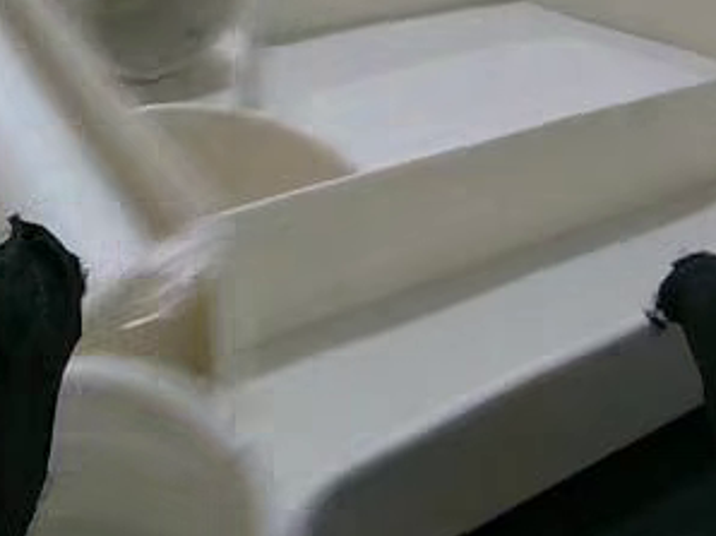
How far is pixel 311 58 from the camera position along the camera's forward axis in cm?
30.4

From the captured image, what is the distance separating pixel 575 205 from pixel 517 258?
0.066ft

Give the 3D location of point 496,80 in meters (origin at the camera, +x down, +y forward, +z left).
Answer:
(-0.060, 0.310, -0.044)

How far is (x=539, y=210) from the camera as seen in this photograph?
0.220 metres

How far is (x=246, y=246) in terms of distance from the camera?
0.172 m

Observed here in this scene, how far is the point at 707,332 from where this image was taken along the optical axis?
101mm

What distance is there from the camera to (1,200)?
0.186 metres

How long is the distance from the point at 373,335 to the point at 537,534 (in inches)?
1.83

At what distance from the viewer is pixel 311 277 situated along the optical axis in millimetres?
187

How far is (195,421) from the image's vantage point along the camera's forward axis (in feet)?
0.460

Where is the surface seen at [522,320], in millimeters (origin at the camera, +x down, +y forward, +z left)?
(10, 204, -34)

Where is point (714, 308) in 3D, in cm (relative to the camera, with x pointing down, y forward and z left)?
(0.4, 10.0, -3.5)

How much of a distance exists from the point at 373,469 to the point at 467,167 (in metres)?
0.073

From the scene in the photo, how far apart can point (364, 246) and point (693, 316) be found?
9.5 cm

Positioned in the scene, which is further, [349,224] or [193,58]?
[193,58]

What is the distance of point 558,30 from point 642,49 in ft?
0.096

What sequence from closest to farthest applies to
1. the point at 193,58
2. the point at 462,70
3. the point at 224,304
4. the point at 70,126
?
the point at 224,304 → the point at 70,126 → the point at 193,58 → the point at 462,70

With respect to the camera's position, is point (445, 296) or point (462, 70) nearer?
point (445, 296)

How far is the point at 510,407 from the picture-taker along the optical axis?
0.537 ft

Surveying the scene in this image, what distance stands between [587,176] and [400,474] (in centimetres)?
9.9

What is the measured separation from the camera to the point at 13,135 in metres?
0.195

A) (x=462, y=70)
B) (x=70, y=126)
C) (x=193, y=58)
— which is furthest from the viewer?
(x=462, y=70)
